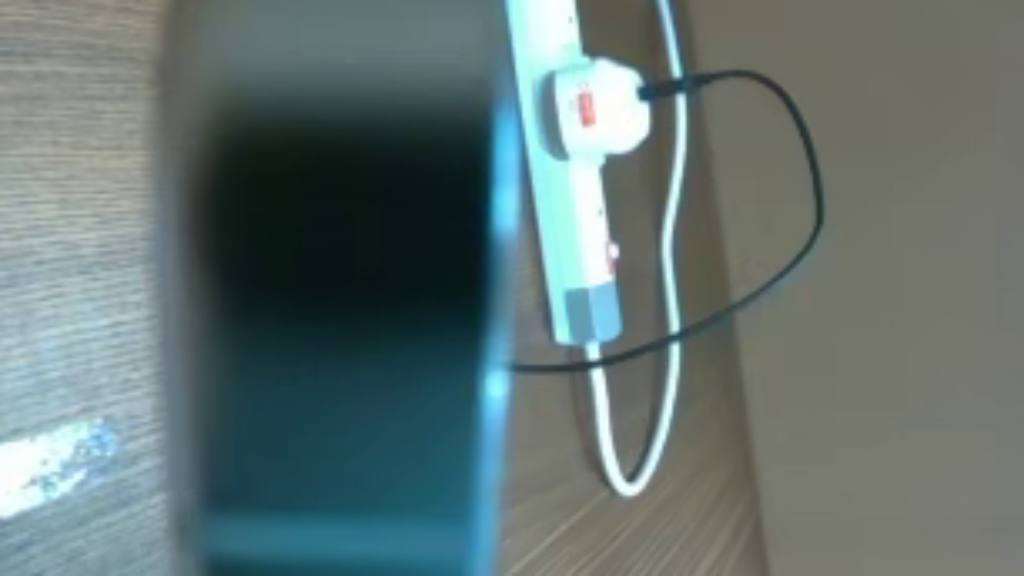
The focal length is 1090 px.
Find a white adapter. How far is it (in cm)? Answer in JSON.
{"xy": [580, 108], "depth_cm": 55.1}
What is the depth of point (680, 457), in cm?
75.6
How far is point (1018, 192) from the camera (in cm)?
79.7
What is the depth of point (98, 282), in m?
0.310
